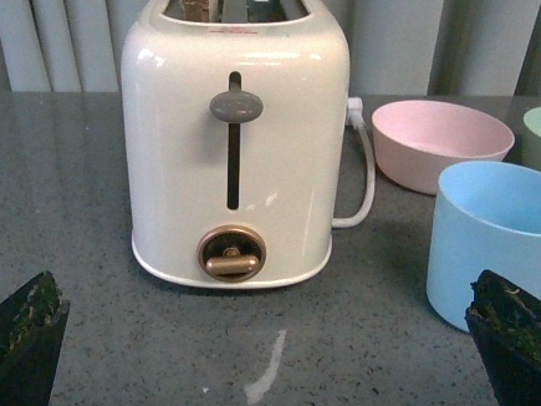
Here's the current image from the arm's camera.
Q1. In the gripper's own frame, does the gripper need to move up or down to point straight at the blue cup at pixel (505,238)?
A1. Down

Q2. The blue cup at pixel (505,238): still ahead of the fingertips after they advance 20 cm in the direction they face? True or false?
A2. False

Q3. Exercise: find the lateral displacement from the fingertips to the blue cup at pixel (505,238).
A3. Right 13.4 cm

